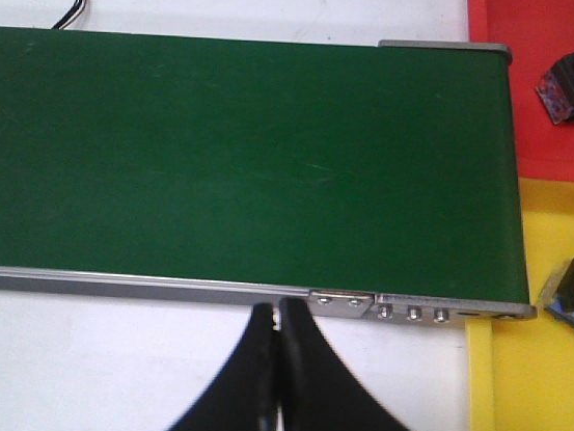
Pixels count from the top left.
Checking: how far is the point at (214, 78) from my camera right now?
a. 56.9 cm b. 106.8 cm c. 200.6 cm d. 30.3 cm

d.

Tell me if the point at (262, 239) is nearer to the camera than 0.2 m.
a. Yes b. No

b.

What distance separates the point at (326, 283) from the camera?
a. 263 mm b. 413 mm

a.

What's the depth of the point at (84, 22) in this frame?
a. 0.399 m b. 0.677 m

a.

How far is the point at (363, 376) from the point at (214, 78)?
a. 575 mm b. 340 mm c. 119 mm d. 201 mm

d.

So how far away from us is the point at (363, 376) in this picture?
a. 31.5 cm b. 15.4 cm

a.

